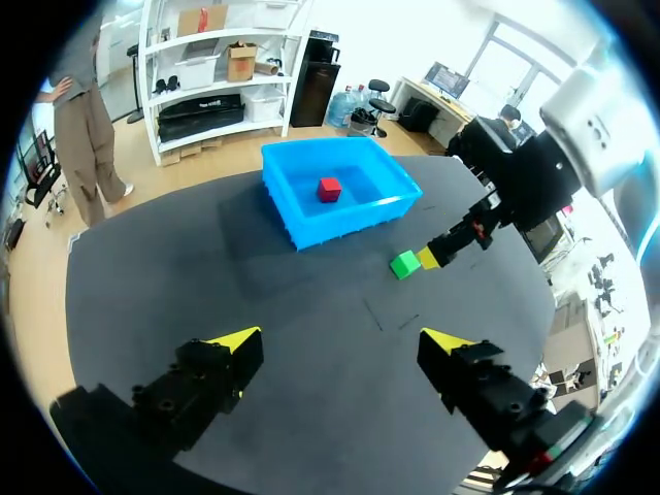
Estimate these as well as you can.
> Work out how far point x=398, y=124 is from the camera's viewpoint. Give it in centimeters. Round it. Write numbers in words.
Two hundred forty-six centimetres.
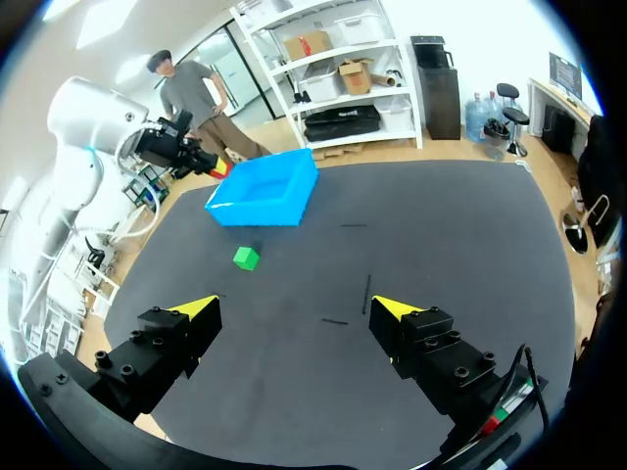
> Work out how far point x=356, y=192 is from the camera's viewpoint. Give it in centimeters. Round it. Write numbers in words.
Thirty-nine centimetres.
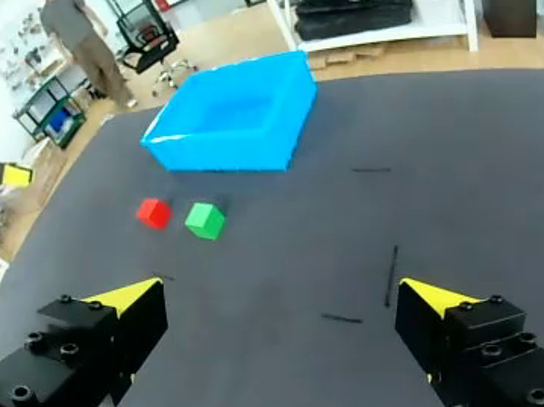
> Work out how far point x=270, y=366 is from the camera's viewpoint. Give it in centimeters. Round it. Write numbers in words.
Twenty-six centimetres.
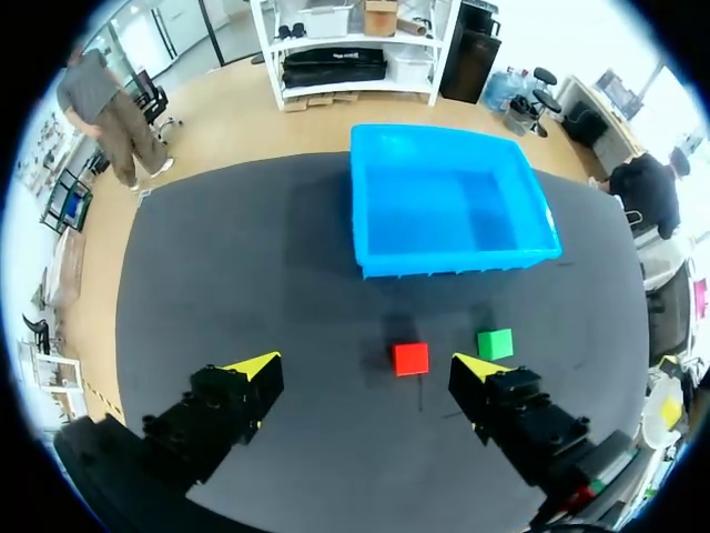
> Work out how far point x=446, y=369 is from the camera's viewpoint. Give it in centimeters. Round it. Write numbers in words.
Twenty-two centimetres.
